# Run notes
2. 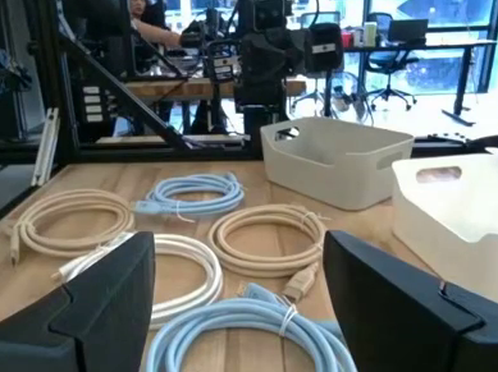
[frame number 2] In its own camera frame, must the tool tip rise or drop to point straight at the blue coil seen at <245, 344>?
down

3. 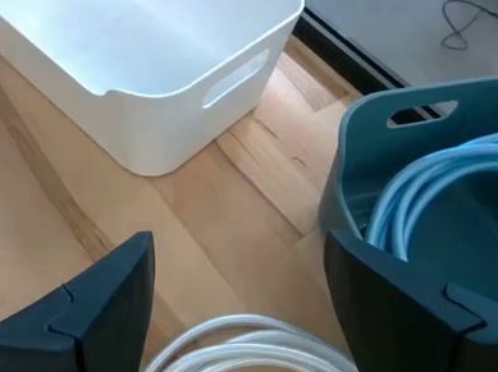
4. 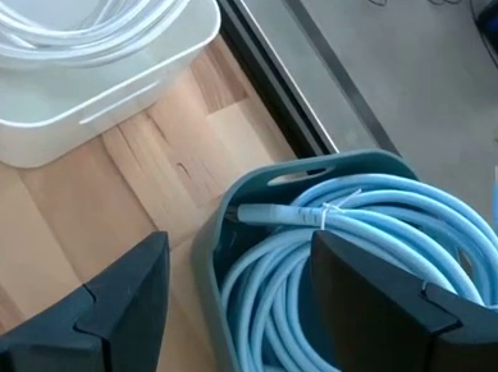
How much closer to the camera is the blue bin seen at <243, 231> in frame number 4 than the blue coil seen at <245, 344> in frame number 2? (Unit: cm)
8.2 cm

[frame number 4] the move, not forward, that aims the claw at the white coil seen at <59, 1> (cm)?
left by 11.2 cm; up by 7.2 cm

